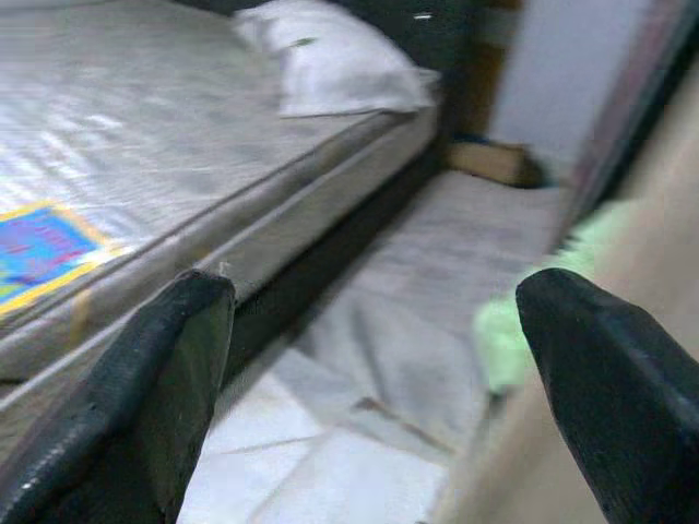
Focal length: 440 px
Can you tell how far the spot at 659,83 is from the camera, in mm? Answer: The depth is 759 mm.
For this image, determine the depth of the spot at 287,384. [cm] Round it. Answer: I'd estimate 91 cm.
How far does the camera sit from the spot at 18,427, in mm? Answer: Its depth is about 490 mm.
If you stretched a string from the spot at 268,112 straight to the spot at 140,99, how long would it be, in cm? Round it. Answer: The distance is about 28 cm.
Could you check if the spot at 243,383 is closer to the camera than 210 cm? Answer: Yes
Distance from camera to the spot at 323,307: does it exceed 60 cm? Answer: Yes
